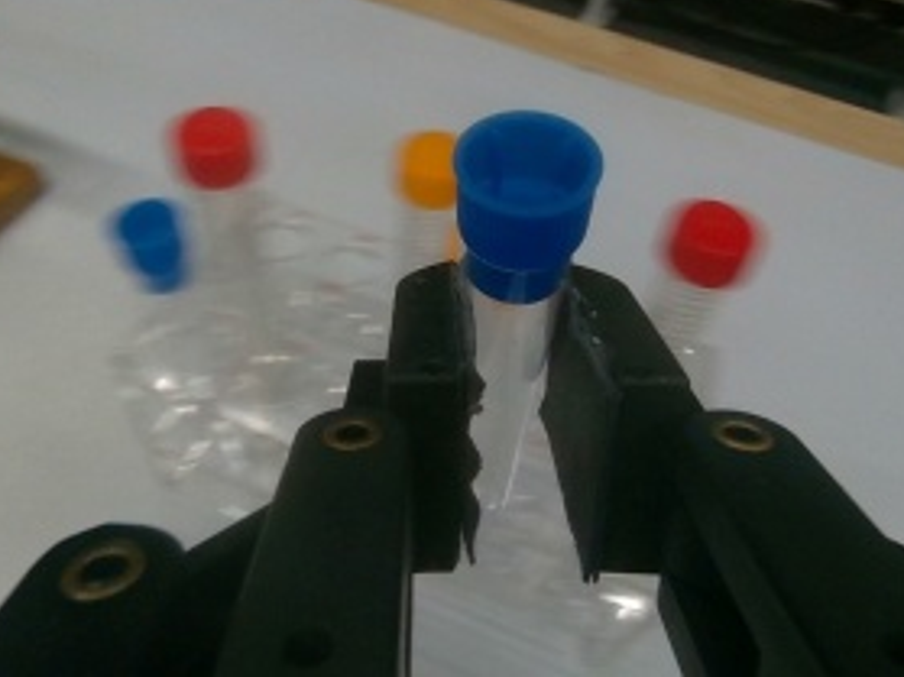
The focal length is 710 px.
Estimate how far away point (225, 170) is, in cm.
16.6
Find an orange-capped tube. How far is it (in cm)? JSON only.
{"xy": [426, 166], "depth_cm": 17.6}
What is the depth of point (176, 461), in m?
0.24
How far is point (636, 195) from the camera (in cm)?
36.7
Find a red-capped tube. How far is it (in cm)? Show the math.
Position in the image: (215, 147)
Edge pixels: (173, 149), (254, 149)
Size in the image = 254 − 173 = 81 px
Physical size ≈ 1.9 cm
Distance = focal length × physical size ÷ size in the image = 710 × 1.9 ÷ 81 = 16.7 cm
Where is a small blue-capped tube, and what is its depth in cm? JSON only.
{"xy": [150, 244], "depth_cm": 15.6}
